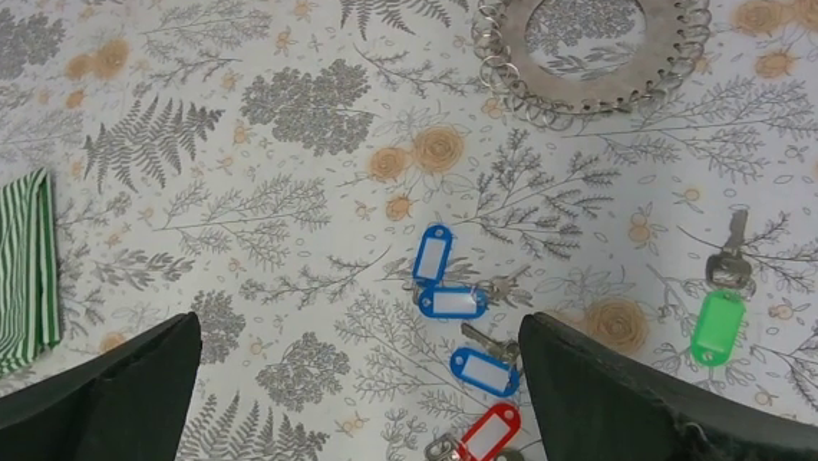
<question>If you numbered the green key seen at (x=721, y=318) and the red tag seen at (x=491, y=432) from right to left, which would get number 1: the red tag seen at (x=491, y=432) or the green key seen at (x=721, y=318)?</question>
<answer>the green key</answer>
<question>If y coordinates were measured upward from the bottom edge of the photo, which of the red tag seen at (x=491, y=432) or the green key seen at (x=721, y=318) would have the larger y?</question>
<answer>the green key</answer>
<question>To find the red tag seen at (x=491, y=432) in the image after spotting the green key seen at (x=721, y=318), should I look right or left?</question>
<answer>left</answer>
